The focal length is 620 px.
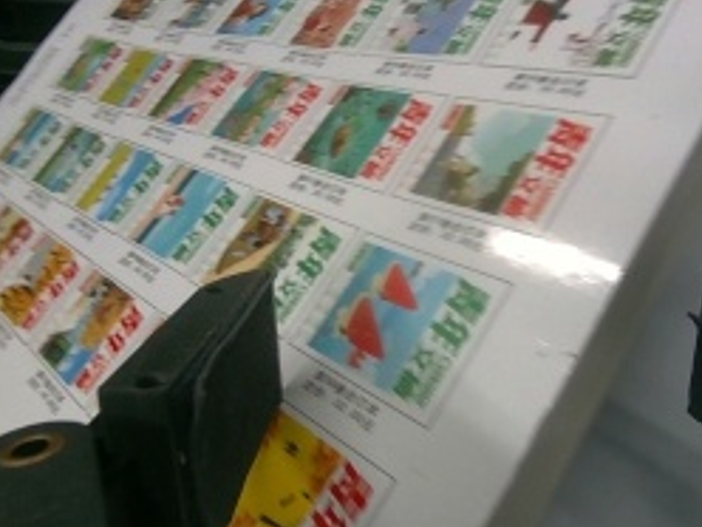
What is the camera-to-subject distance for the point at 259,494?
0.107 m

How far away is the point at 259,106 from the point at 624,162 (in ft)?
0.340

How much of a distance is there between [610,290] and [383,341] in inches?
1.66

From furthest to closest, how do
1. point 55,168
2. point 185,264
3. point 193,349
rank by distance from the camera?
point 55,168 → point 185,264 → point 193,349

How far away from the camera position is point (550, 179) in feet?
0.360

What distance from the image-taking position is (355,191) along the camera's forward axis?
5.40 inches

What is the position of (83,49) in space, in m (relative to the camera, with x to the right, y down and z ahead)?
(-0.102, -0.083, 0.253)

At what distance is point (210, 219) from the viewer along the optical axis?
0.531 feet

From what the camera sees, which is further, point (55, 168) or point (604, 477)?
point (55, 168)

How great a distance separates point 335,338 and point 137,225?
97 mm

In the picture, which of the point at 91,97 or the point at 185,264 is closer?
the point at 185,264

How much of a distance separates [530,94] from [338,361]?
0.216 feet

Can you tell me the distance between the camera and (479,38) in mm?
137

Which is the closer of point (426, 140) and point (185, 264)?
point (426, 140)

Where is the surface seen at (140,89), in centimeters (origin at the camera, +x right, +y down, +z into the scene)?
(-6.8, -5.7, 21.3)

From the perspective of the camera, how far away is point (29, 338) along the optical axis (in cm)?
18.6

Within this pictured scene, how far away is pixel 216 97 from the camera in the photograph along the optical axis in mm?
186

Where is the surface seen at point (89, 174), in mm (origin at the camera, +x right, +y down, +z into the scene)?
(-82, -28, 207)

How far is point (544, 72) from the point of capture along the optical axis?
0.122 metres

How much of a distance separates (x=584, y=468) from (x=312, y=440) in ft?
0.215

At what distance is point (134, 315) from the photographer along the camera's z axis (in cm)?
16.2

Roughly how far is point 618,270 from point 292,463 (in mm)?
64

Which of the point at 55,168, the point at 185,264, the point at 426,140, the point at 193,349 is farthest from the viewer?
the point at 55,168
